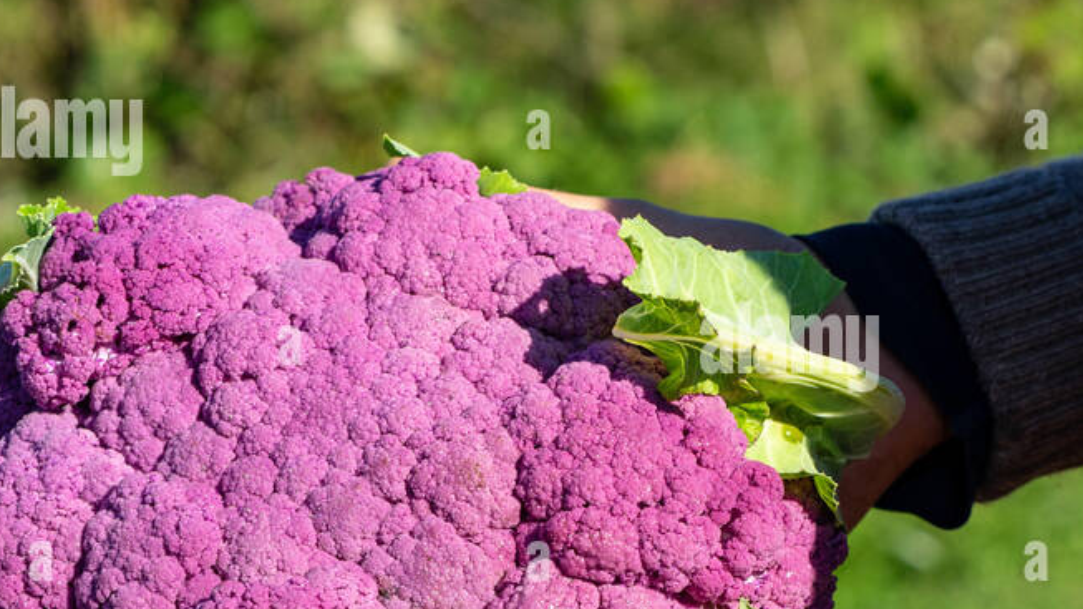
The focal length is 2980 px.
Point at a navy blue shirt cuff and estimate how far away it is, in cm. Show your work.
Position in the image: (924, 355)
Edges: (869, 221), (967, 521)
Size in pixels = sqrt((967 - 869)^2 + (521 - 221)^2) = 316 px
Actual size: about 8.4 cm
Depth = focal length * actual size / size in pixels = 2980 * 8.4 / 316 = 79.2 cm
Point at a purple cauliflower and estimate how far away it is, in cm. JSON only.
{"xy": [344, 551], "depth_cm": 69.0}
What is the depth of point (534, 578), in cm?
69.5
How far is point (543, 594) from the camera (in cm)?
69.3
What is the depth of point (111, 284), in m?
0.715
